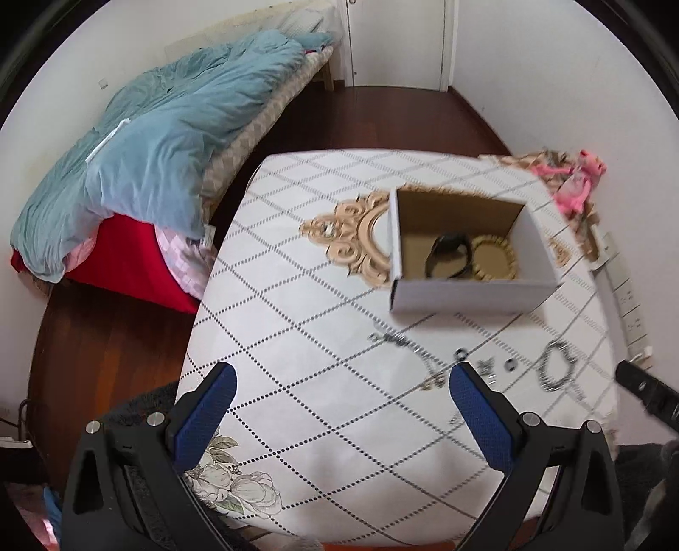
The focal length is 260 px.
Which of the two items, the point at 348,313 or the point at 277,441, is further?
the point at 348,313

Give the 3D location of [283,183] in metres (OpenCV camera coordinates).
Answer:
(-0.096, -0.173, 0.399)

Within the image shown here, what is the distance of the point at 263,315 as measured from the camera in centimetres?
28.2

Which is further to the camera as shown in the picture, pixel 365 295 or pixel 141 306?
pixel 141 306

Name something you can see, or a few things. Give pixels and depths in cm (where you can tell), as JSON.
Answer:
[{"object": "pink plush toy", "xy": [573, 182]}, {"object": "white patterned table", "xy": [318, 339], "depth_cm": 26.4}, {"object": "wooden bead bracelet", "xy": [493, 263]}, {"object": "blue quilt", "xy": [140, 139], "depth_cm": 29.8}, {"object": "open cardboard box", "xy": [471, 292], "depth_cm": 22.0}, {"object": "thin necklace", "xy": [395, 337]}]

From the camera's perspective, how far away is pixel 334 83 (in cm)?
180.5

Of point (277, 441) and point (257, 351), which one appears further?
point (257, 351)

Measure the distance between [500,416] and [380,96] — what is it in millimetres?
2259

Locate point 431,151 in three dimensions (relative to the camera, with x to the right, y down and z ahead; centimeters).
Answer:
(48.2, -72.9, 119.1)

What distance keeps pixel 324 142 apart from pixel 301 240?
1.211 meters

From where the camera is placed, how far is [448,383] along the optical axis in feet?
0.752

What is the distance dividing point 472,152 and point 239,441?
158.6 cm

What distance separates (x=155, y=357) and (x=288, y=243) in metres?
0.785

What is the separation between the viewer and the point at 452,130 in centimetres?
132.3

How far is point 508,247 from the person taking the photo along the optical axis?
0.294m

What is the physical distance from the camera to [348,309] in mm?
279

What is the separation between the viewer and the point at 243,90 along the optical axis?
0.502m

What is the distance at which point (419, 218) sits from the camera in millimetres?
302
